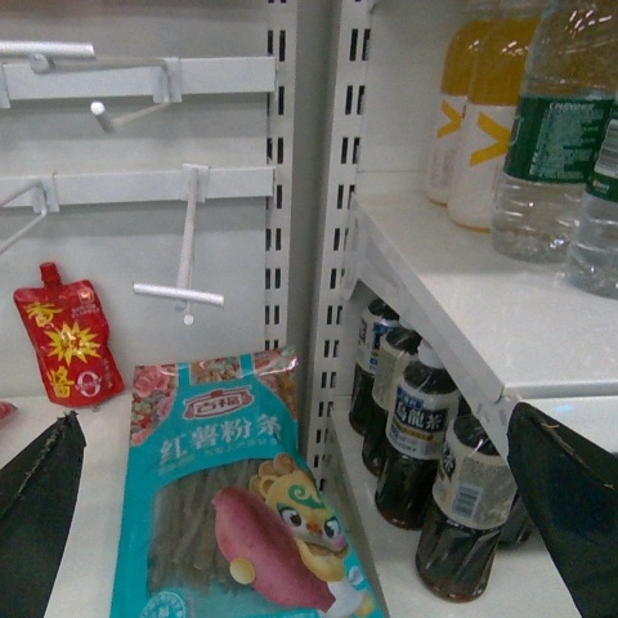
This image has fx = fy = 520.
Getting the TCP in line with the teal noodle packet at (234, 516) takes 1.5 centimetres to the left and 27.6 centimetres down.
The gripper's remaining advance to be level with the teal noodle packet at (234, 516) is 20.3 centimetres.
